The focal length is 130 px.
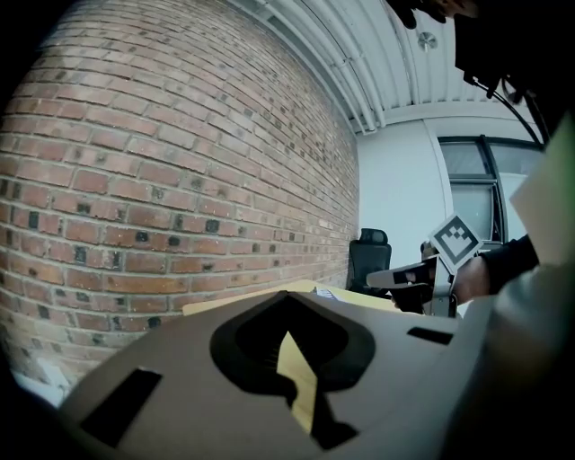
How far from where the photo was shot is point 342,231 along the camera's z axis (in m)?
1.199

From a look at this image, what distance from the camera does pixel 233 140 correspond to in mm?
413

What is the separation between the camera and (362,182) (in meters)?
1.694

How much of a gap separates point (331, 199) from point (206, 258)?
907 millimetres

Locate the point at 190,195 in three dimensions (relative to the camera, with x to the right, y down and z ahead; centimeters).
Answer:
(-27.1, -9.1, 33.1)

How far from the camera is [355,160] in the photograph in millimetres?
1599

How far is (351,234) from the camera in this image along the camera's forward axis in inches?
56.07

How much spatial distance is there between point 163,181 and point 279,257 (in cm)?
51.2

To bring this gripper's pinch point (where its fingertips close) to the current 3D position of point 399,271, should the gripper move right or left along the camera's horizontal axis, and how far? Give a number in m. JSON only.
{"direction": "right", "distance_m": 0.167}

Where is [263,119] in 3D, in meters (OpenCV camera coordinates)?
(-0.099, -0.481, 0.502)

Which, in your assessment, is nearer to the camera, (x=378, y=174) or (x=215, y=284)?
(x=215, y=284)

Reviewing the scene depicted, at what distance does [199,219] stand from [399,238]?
1913 mm

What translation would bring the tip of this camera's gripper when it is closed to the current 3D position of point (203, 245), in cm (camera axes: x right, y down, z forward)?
(-25.4, 0.1, 25.6)

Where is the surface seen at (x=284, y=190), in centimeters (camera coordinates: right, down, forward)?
(-0.8, -17.4, 61.4)

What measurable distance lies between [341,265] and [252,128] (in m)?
1.273

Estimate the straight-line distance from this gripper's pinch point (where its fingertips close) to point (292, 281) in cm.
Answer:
61.0

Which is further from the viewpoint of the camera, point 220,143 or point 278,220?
point 278,220

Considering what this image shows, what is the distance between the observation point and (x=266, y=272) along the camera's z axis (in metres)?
0.547

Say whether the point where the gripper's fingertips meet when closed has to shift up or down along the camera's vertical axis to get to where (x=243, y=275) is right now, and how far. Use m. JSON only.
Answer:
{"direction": "down", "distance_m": 0.122}

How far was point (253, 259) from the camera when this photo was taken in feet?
1.643

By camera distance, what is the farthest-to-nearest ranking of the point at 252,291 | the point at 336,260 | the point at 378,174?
the point at 378,174
the point at 336,260
the point at 252,291

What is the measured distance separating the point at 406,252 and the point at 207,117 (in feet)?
6.719

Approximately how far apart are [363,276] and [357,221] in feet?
2.233

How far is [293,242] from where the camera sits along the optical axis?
0.670 metres

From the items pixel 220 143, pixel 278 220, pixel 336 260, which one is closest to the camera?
pixel 220 143

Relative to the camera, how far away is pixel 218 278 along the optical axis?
39.9 centimetres
